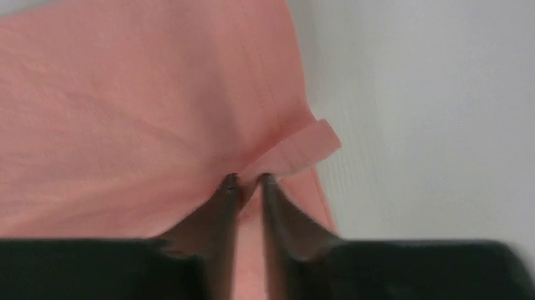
Q1. how much further forward from fingertips to the pink cloth seen at (119, 95)
Use millimetres. Answer in JSON.
A1. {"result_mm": 32}

Q2. For alignment with the pink cloth seen at (119, 95), what lateral step should the arm take, in millimetres? Answer in JSON. Count right as positive.
A2. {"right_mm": -60}

